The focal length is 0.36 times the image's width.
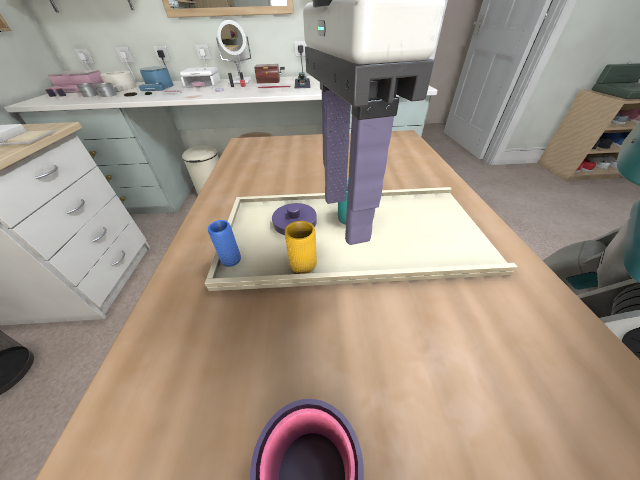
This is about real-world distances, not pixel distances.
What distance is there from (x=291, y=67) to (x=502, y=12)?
1.885m

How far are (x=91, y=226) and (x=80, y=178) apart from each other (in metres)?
0.223

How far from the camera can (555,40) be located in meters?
1.762

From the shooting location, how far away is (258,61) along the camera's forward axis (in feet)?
5.782

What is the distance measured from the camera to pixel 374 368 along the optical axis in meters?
0.248

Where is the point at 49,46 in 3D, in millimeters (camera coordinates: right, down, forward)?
(-1782, -1275, 1635)

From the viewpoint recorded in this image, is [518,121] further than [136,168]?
Yes

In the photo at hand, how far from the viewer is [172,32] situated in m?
1.634

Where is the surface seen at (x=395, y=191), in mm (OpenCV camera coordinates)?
(140, -90, 459)

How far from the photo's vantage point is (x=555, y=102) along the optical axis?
6.744 feet

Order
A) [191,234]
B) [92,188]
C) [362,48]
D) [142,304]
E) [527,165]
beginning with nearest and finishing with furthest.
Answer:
[362,48] < [142,304] < [191,234] < [92,188] < [527,165]

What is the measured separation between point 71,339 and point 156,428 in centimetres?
144.7

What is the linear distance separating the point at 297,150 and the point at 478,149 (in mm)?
2539

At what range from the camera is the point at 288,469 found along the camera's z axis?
191 millimetres

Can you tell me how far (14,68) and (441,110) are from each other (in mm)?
3845

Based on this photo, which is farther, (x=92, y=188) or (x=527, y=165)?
(x=527, y=165)

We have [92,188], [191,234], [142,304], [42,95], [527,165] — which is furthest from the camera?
[527,165]

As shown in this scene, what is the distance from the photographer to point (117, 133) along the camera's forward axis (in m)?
1.497

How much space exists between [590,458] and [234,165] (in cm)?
67.5

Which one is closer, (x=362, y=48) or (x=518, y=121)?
(x=362, y=48)

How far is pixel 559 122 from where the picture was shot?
7.113 feet

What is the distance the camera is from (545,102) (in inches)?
80.76

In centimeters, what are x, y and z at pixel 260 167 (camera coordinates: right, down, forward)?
(-14.0, -17.0, 58.3)
